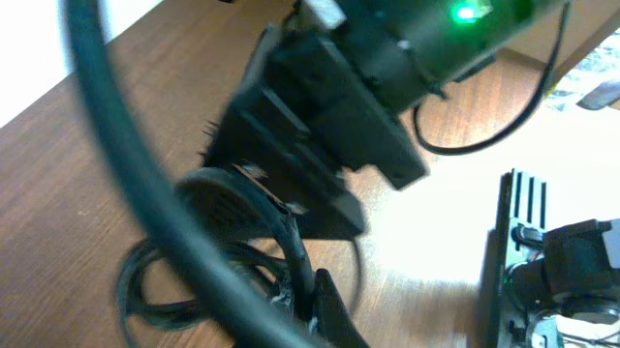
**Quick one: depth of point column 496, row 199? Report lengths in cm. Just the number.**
50.5

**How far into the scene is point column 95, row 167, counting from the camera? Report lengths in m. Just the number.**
0.453

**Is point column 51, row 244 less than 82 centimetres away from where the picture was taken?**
yes

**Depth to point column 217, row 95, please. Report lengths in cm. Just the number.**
54.6

